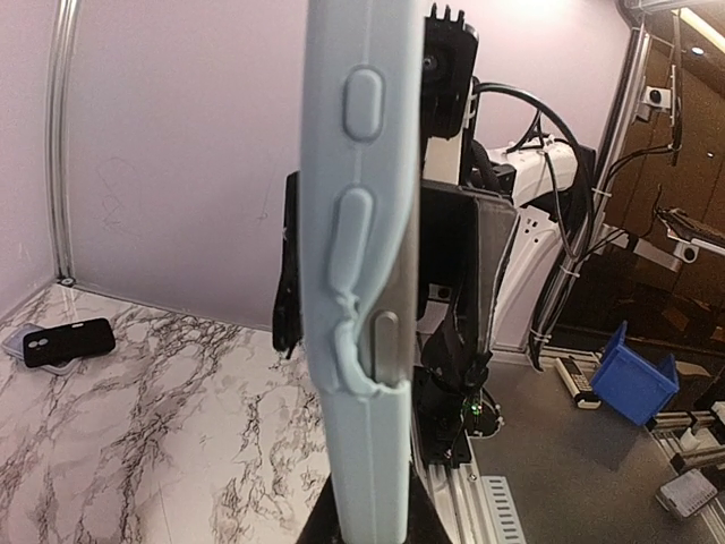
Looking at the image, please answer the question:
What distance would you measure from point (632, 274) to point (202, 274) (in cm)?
321.2

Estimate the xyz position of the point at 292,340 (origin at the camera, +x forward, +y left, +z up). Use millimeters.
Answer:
(122, 25, -20)

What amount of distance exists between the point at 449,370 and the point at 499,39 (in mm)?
506

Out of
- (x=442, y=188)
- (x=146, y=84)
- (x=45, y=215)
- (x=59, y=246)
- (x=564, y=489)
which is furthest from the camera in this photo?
(x=59, y=246)

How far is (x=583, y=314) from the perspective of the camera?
2.82m

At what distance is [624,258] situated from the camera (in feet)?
8.63

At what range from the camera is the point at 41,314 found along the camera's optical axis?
501mm

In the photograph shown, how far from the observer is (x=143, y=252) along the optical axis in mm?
652

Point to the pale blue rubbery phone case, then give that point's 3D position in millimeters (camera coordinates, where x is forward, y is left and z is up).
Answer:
(363,455), at (51, 1, -25)

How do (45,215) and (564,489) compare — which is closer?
(564,489)

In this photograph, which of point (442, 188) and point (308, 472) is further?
point (308, 472)

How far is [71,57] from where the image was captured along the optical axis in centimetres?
48.1

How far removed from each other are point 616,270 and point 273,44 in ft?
10.05

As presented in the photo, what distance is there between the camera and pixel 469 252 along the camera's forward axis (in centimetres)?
16.0

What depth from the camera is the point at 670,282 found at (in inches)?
106.36

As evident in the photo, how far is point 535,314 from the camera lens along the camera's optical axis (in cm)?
72.5

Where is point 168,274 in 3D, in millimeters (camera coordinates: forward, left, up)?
(673, 390, 9)

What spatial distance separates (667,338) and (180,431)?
406.9 cm
